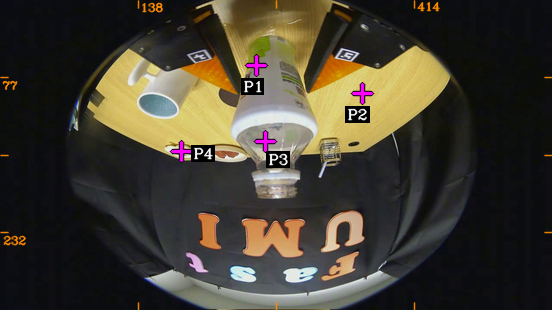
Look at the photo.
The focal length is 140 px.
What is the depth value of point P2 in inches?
About 8.5 inches.
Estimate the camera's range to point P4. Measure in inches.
About 22.6 inches.
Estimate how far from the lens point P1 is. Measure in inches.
About 4.0 inches.
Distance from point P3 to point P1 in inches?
About 3.2 inches.
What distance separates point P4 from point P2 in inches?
About 28.4 inches.
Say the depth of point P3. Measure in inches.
About 3.4 inches.
